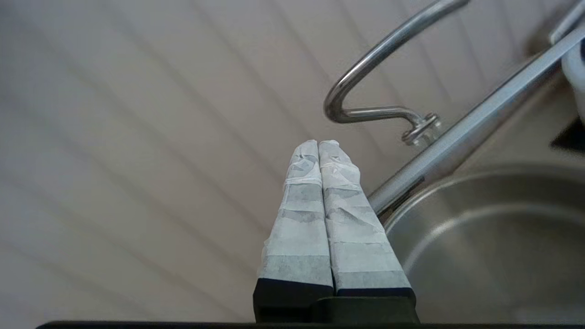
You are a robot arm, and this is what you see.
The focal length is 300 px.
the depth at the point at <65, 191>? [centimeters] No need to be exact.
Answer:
About 35 cm.
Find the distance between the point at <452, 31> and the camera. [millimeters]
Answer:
About 442 mm.
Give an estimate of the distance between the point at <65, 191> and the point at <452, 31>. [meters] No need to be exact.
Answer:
Straight line: 0.57 m.
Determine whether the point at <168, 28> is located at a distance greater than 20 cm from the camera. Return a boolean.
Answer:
true
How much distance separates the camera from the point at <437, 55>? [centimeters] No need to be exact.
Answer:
Depth: 45 cm.
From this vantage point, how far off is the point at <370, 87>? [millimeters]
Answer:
Maybe 431 mm.
